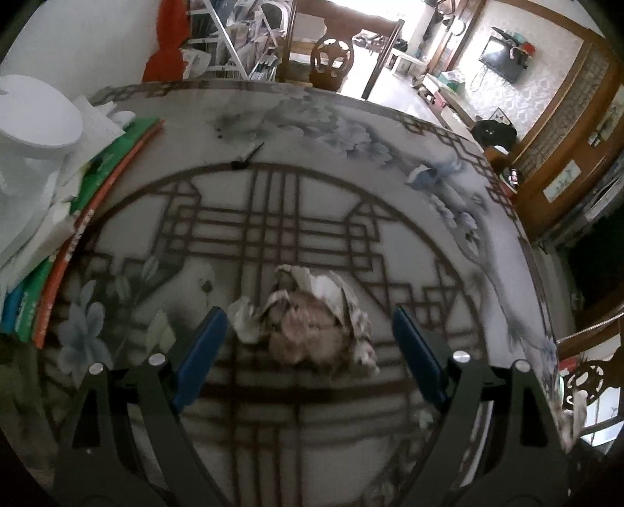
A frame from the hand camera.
Depth to pixel (377, 296), please. (in cm) Round it.
19cm
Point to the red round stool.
Not found
Can you see the brownish crumpled paper wad? Return a boolean.
True
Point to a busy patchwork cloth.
No busy patchwork cloth in this image
